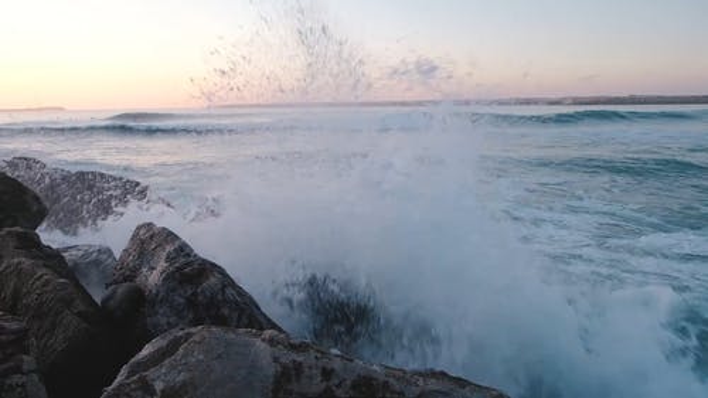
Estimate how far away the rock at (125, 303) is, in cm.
365.5
